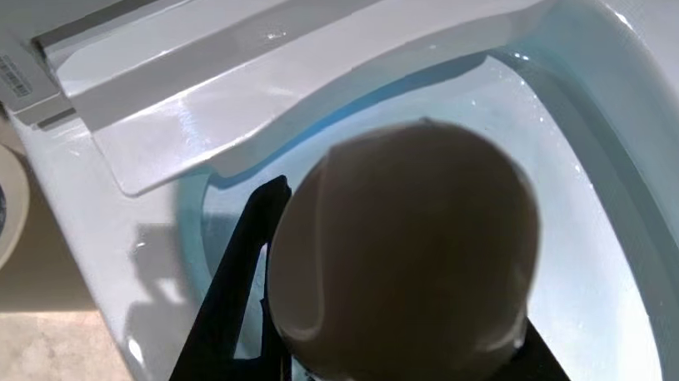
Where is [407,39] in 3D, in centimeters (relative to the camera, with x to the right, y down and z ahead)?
(3.7, -8.3, 30.8)

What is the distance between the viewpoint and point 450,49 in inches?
13.30

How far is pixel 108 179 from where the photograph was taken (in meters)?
0.275

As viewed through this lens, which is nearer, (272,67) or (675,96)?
(272,67)

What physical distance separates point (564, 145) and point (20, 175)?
411 mm

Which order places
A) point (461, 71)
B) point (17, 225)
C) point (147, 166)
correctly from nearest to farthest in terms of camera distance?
point (147, 166)
point (17, 225)
point (461, 71)

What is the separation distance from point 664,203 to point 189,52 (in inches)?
11.92

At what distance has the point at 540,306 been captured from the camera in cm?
43.7

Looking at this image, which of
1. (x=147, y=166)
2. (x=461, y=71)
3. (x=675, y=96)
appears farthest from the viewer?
(x=461, y=71)

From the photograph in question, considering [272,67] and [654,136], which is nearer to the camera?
[272,67]

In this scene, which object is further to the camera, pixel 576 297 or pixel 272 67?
pixel 576 297

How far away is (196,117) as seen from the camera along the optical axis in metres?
0.281

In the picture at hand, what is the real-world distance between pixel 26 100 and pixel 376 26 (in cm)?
18.4

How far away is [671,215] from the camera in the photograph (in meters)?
0.354

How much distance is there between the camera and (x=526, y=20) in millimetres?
344

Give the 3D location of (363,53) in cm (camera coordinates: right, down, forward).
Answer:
(1.2, -7.4, 30.1)

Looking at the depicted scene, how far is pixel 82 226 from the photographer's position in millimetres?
270

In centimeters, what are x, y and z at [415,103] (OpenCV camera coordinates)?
(6.0, -7.0, 44.8)

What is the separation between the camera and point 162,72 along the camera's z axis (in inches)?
10.41

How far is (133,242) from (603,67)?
0.993 feet

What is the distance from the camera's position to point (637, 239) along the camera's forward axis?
38.5cm

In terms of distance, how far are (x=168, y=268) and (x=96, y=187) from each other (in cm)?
5.7

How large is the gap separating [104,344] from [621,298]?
0.560 metres
